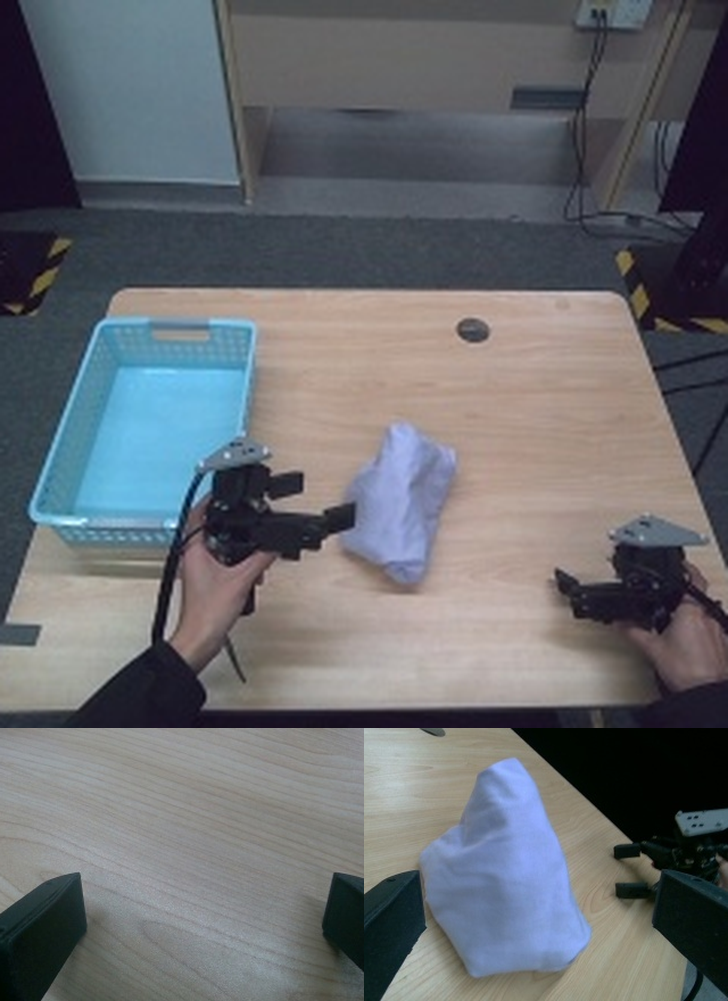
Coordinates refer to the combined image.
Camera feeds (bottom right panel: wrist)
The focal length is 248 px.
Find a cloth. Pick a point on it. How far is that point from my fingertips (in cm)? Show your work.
Where the fingertips would meet: pixel (531, 880), depth ≈ 11.4 cm
Cloth: pixel (507, 870), depth ≈ 16.3 cm
Forward = object depth - fingertip depth = 16.3 - 11.4 = 4.9 cm
Right of the fingertips ≈ -1.2 cm
Down from the fingertips ≈ -0.3 cm
Total distance = √(forward² + right² + down²) = √(4.9² + (-1.2)² + (-0.3)²) = 5.1 cm
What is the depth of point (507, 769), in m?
0.183
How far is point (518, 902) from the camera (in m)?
0.163
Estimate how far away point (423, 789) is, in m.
0.294
